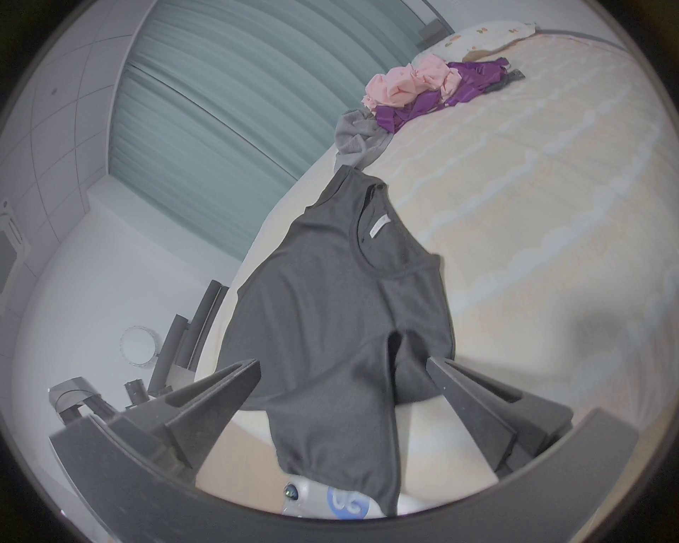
how far past pixel (407, 199) is pixel (341, 221), depth-wise
Use inches. -> around 3.6 inches
I want to know how far pixel (216, 282) is from the camera. Use inches. -> around 87.0 inches
I need the actual distance from pixel (224, 233) to pixel (341, 221), not the on-screen one. Use inches. -> around 96.9 inches
